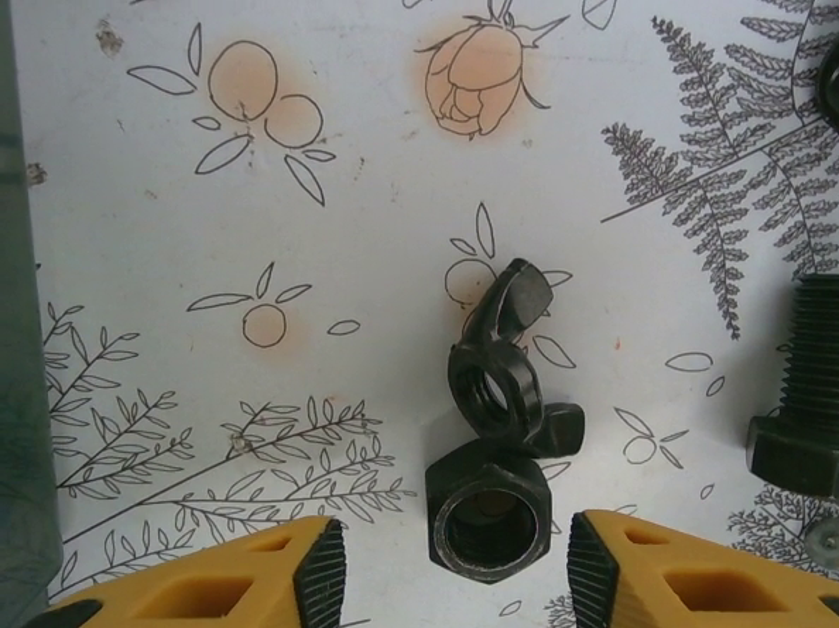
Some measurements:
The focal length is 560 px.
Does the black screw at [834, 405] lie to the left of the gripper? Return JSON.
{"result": false}
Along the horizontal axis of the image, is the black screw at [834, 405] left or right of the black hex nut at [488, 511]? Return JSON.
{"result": "right"}
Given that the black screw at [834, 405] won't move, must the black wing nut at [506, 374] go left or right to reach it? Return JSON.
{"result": "right"}
